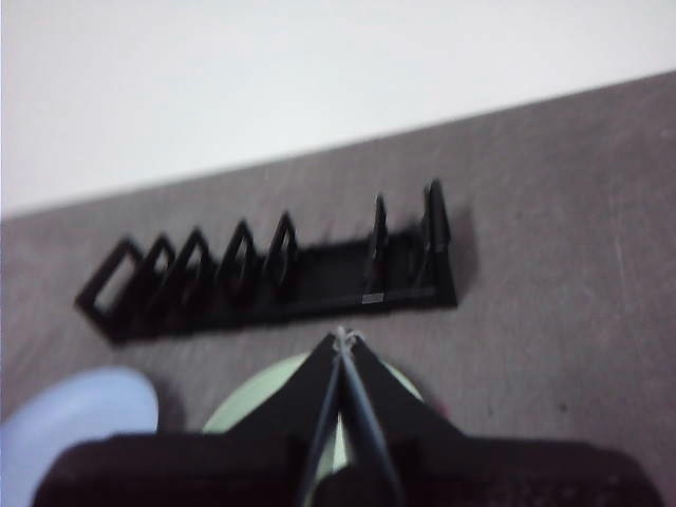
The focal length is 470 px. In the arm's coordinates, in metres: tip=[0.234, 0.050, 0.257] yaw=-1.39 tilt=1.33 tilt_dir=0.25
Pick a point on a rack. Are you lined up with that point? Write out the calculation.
Rack: at (276, 275)
Where the gripper would land if lowered straight down: below the picture
Error right in the picture ~ -0.137 m
Error up in the picture ~ 0.330 m
Picture right, in the arm's axes = (cos(yaw), sin(yaw)) = (cos(-1.39), sin(-1.39)) = (0.180, -0.984)
Picture up, in the arm's axes = (-sin(yaw), cos(yaw)) = (0.984, 0.180)
Move = error right * picture right + error up * picture up = -0.137 * (0.180, -0.984) + 0.330 * (0.984, 0.180) = (0.300, 0.194) m
New position = tip + move = (0.234, 0.050) + (0.300, 0.194) = (0.534, 0.244) m
Distance to move = sqrt(0.300**2 + 0.194**2) = 0.357 m
Lined up (within 0.02 m)? 0.357 >= 0.02, so no
